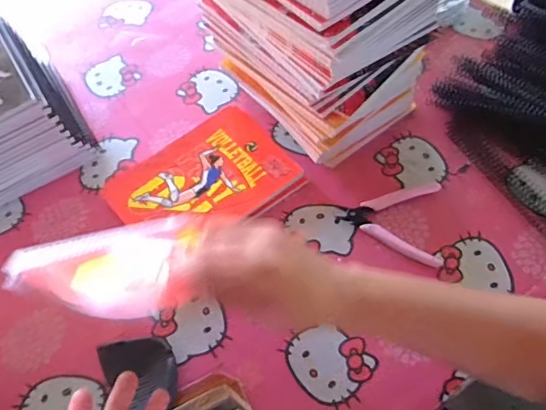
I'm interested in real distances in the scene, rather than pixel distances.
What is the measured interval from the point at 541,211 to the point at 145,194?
0.457 metres

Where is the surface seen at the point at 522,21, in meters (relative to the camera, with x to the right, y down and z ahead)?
(0.353, -0.259, 0.668)

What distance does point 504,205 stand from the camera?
54.4 cm

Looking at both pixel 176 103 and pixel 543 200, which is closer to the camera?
pixel 543 200

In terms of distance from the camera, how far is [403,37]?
1.534 ft

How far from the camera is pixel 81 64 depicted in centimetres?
74.6

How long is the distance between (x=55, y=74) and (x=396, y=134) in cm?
50.4

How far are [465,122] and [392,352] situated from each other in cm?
29.8

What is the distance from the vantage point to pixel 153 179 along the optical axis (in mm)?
595

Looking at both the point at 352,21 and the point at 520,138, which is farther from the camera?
the point at 520,138

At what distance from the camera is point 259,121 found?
2.132ft

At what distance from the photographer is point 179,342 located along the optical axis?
0.506 metres

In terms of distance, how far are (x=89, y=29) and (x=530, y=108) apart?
66.3 centimetres

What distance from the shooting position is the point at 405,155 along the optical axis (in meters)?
0.591

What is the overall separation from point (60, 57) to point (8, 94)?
0.226m

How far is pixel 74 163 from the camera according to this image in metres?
0.637

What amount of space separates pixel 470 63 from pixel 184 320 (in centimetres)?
48.0

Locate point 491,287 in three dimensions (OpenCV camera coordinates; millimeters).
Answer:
(228, 86, 496)

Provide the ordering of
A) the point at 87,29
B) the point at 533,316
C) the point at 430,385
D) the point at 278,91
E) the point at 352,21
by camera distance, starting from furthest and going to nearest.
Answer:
the point at 87,29 > the point at 278,91 > the point at 430,385 > the point at 352,21 > the point at 533,316

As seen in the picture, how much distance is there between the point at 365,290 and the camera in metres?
0.349

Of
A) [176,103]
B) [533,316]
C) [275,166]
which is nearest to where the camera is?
[533,316]

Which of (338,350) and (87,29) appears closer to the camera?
(338,350)

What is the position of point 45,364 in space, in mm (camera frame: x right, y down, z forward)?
(-234, 164, 513)
